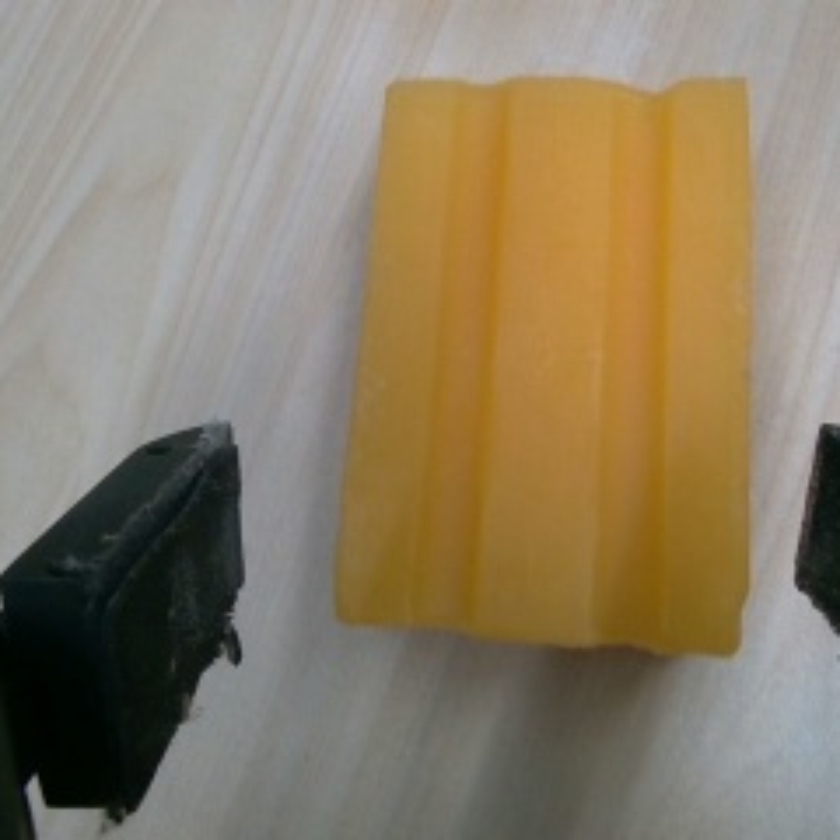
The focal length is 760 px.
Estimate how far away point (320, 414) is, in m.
0.171
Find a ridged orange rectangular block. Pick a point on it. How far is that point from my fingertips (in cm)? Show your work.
Where the fingertips would meet: pixel (520, 470), depth ≈ 11.4 cm
Ridged orange rectangular block: pixel (547, 362), depth ≈ 13.2 cm
Ahead = object depth - fingertip depth = 13.2 - 11.4 = 1.8 cm
Right of the fingertips ≈ 0.6 cm
Down from the fingertips ≈ -1.8 cm
Distance = sqrt(ahead^2 + right^2 + down^2) = sqrt(1.8^2 + 0.6^2 + (-1.8)^2) = 2.6 cm
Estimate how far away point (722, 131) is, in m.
0.137
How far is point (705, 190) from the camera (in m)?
0.135
